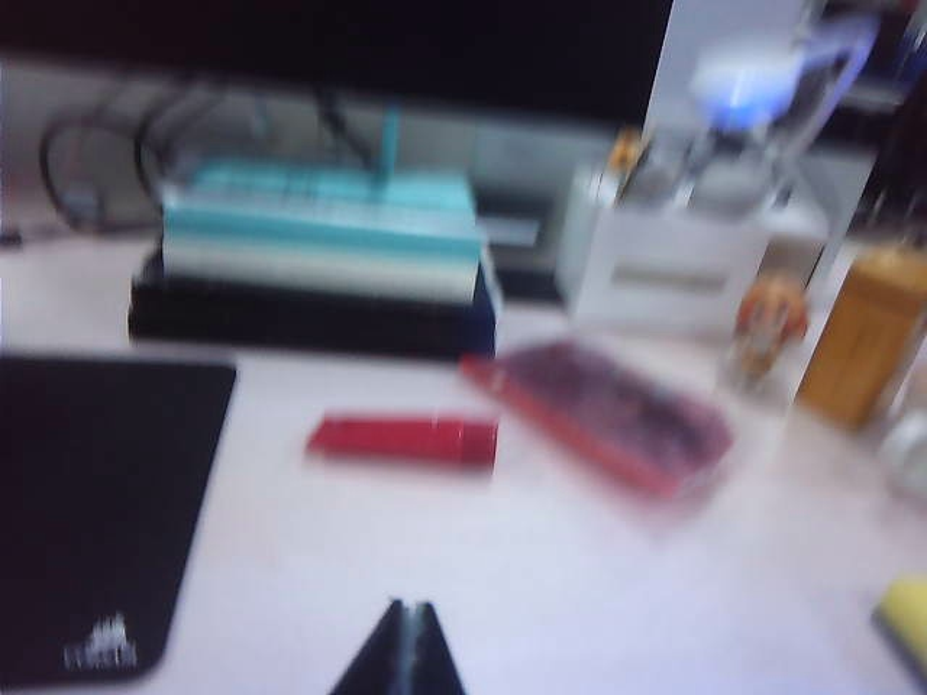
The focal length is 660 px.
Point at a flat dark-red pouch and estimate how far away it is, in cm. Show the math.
Pixel: (609, 417)
Edges: (489, 359), (715, 469)
Size in the image = sqrt((715 - 489)**2 + (469 - 359)**2) = 251 px
True size ~ 19.2 cm
Depth = focal length * true size / size in the image = 660 * 19.2 / 251 = 50.5 cm
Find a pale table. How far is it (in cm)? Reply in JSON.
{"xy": [580, 581], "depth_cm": 37.3}
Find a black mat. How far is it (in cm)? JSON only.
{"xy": [94, 507], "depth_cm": 36.6}
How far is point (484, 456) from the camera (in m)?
0.433
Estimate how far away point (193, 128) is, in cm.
68.2
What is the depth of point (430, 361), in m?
0.561
